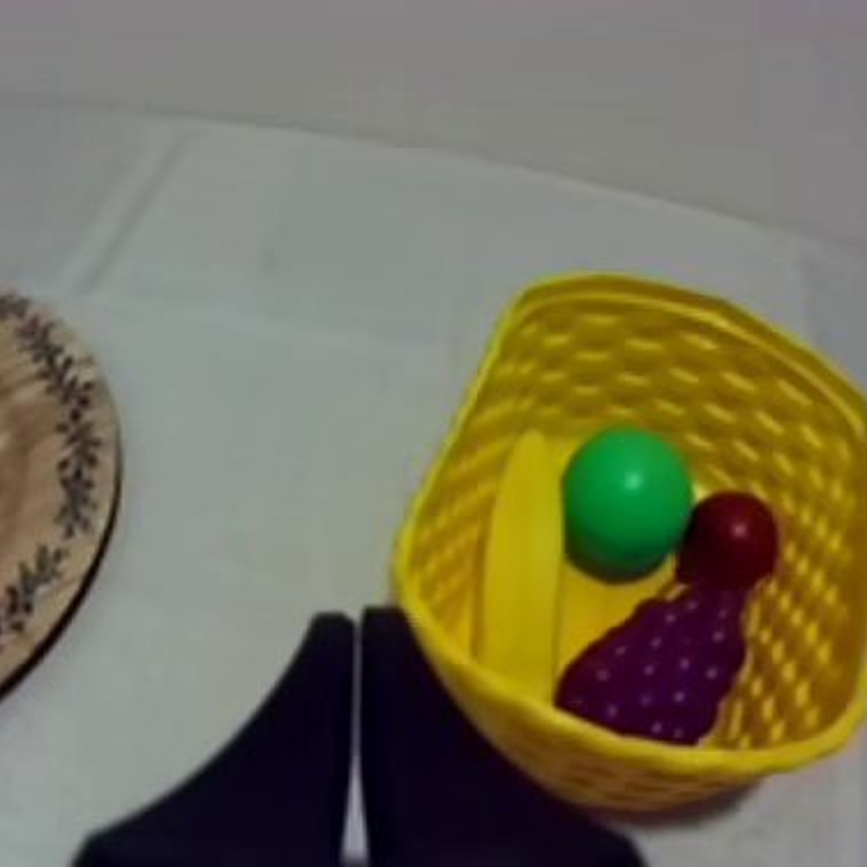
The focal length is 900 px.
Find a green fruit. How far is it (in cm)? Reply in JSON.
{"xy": [623, 501], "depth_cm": 37.4}
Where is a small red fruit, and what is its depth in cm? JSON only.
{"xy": [729, 540], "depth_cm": 37.6}
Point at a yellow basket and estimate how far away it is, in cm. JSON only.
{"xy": [644, 323], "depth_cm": 39.3}
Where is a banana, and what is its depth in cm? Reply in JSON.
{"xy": [524, 566], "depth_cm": 35.4}
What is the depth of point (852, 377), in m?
0.51
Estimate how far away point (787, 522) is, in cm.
38.9
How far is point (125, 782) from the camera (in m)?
0.33
